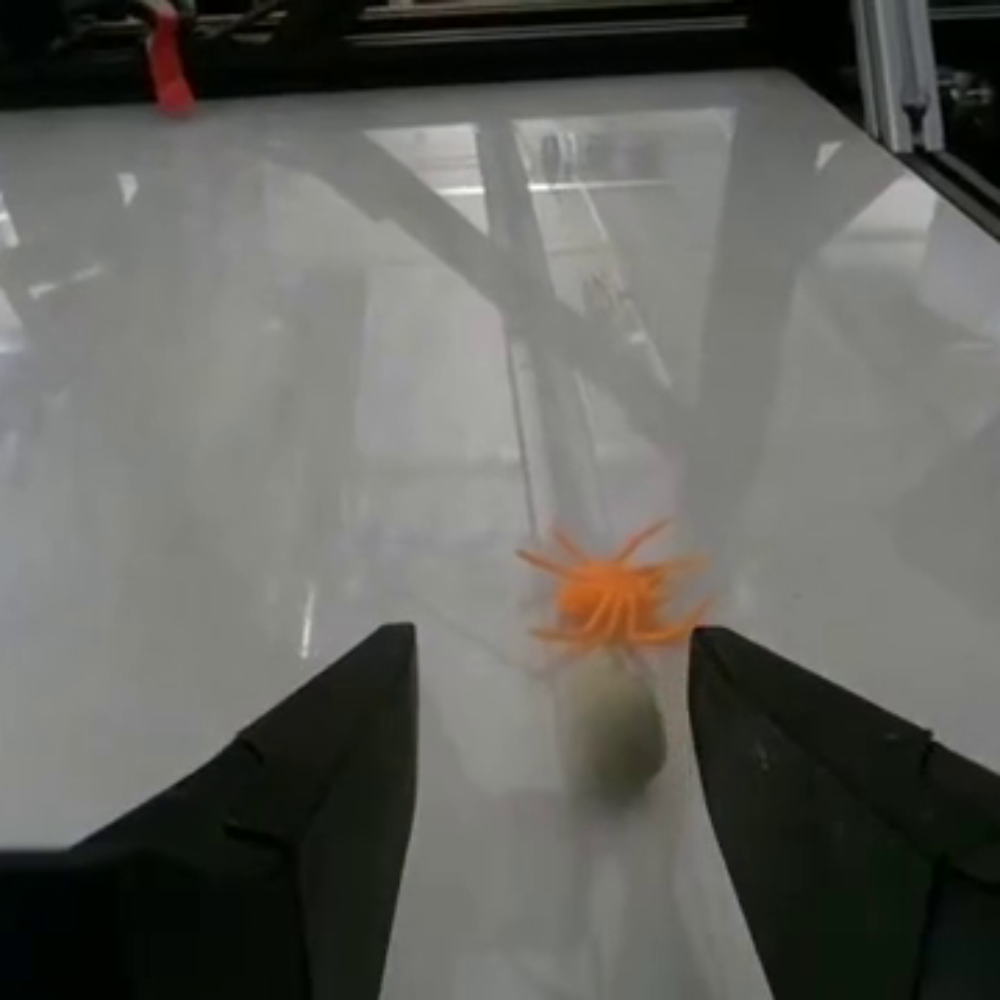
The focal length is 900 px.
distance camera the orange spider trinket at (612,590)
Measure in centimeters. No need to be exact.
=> Roughly 16 cm.
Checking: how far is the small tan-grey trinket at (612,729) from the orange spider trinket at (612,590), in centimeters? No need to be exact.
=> Roughly 3 cm.
